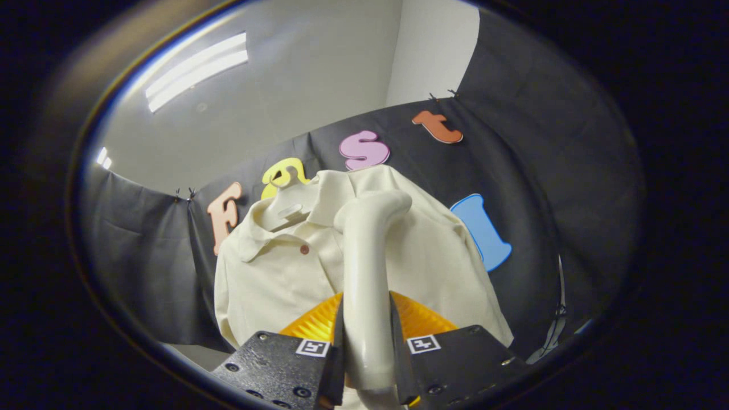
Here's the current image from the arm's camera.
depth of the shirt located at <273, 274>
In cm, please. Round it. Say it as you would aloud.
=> Twenty-three centimetres
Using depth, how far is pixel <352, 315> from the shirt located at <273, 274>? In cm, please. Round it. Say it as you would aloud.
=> Eighteen centimetres
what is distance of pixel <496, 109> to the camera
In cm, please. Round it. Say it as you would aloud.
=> Sixty-three centimetres
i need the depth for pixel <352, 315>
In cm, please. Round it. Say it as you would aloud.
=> Ten centimetres
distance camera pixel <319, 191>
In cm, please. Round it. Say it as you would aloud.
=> Twenty-seven centimetres
